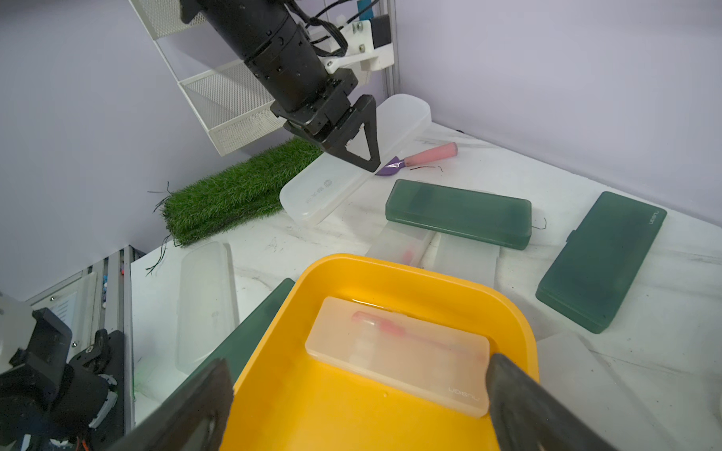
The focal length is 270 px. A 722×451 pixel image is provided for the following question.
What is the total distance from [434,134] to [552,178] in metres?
0.255

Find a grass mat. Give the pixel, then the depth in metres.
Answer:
(237, 192), 0.501 metres

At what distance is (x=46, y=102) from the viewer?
38.9 centimetres

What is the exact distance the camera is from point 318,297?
0.342 metres

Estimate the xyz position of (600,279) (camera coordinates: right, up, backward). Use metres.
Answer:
(0.270, -0.057, -0.310)

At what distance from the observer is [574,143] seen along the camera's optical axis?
1.532ft

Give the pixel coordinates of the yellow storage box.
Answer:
[390,270]

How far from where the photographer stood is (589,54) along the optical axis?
392 mm

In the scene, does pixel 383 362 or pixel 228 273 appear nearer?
pixel 383 362

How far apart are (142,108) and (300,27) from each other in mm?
410

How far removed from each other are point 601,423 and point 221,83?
66.4 cm

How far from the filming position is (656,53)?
342 mm

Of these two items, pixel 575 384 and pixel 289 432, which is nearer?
pixel 575 384

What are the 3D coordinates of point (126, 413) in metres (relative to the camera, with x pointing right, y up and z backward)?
(-0.292, -0.217, -0.328)

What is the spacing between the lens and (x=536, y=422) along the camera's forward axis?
7.3 centimetres

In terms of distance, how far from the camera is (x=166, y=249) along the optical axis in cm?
51.8

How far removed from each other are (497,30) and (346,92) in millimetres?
402

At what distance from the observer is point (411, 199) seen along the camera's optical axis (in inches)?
16.22

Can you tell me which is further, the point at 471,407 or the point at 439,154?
the point at 439,154

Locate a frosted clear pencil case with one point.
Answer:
(349, 171)
